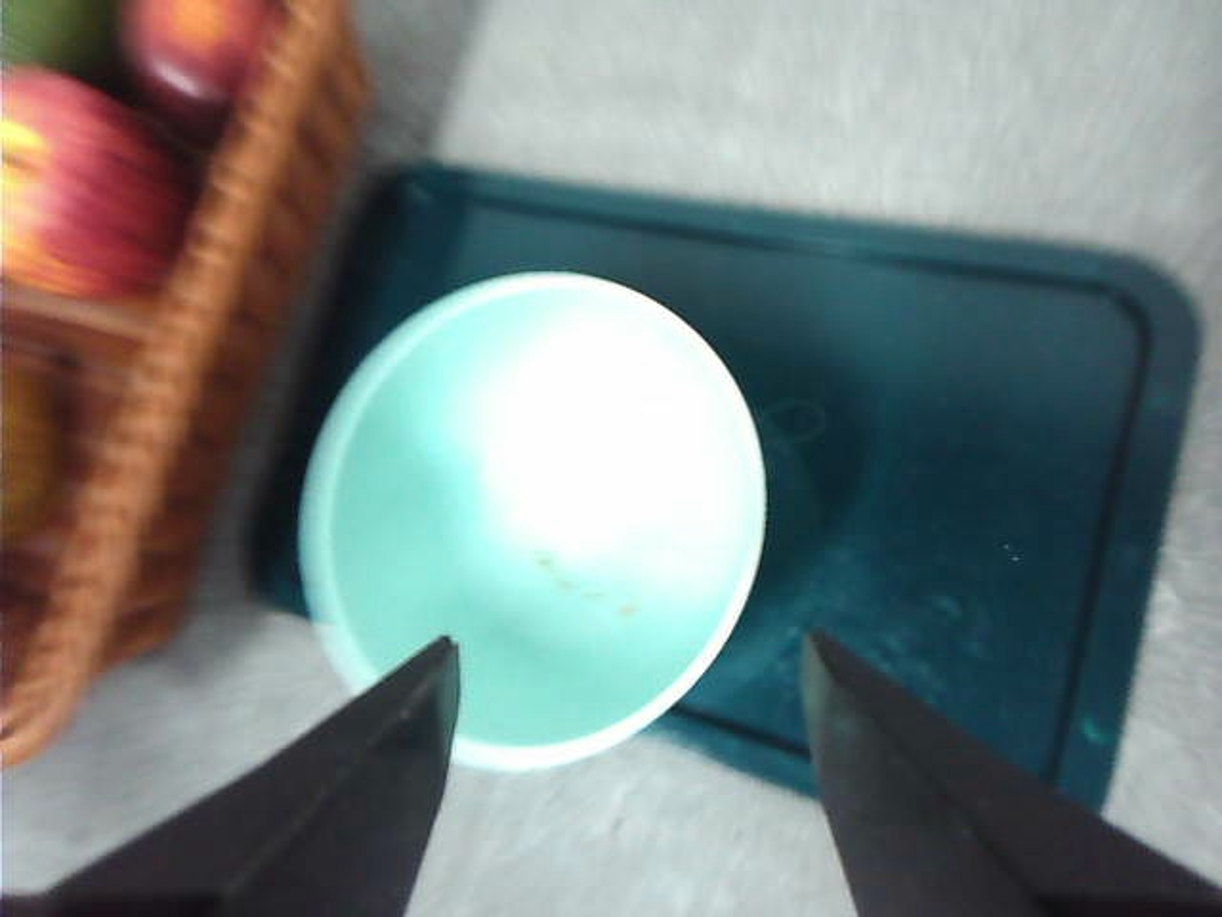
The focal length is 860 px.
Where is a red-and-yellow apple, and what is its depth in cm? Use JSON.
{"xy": [79, 191], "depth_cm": 26.7}
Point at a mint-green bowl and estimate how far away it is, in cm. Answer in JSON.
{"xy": [537, 514], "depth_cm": 26.6}
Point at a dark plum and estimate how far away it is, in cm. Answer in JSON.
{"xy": [191, 41], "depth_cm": 26.4}
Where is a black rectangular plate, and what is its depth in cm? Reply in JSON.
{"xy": [995, 480], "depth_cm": 23.3}
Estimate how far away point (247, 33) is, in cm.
26.3
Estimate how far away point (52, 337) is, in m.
0.33
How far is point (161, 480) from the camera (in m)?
0.26
